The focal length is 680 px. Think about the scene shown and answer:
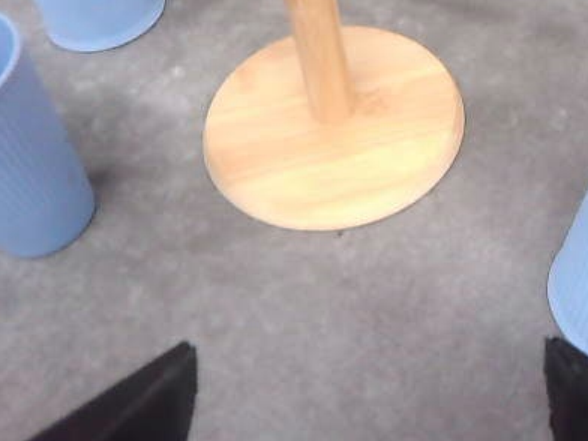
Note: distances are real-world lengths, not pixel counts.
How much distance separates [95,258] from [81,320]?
3.5cm

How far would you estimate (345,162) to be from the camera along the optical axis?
14.15 inches

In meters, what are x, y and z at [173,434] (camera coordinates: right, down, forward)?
(-0.019, 0.035, 0.115)

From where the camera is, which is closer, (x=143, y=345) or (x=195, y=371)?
(x=195, y=371)

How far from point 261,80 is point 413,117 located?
97 millimetres

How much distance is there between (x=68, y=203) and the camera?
36.3cm

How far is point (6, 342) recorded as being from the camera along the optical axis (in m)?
0.351

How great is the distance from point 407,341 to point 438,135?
0.117 metres

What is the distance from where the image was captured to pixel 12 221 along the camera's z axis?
34.8 centimetres

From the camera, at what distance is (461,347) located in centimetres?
30.2

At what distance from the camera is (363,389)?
0.986ft

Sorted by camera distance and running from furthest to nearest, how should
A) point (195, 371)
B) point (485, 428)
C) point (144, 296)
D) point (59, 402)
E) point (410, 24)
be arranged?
1. point (410, 24)
2. point (144, 296)
3. point (59, 402)
4. point (485, 428)
5. point (195, 371)

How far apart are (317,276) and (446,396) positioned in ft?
0.284

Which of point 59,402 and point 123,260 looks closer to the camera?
point 59,402

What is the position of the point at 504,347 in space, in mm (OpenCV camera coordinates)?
(94, 57, 298)

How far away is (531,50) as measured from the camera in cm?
40.2

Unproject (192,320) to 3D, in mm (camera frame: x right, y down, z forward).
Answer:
(-48, 48, 338)

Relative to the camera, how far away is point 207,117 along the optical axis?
1.316ft

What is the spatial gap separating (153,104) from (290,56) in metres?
0.091

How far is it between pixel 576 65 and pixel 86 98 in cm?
30.6

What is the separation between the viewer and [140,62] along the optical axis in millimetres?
461

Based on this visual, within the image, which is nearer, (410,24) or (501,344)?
(501,344)

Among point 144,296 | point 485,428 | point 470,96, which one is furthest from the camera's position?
point 470,96
